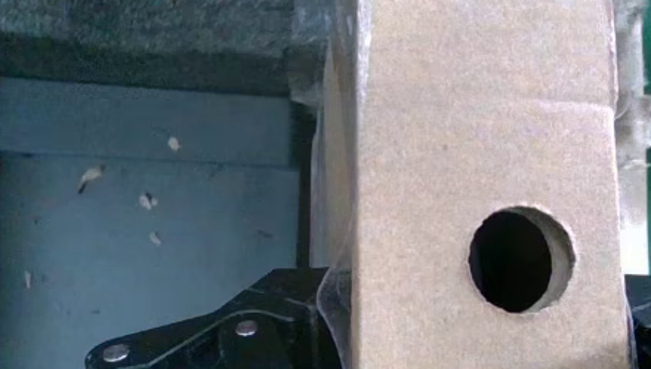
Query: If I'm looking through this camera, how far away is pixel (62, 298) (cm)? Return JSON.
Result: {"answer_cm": 39}
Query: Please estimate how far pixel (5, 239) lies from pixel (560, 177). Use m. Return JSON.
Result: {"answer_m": 0.35}
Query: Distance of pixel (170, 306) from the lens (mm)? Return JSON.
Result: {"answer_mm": 390}
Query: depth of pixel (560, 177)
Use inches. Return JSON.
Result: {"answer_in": 4}
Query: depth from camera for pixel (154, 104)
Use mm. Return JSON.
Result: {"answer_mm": 377}
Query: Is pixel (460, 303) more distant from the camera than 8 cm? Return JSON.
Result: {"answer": true}
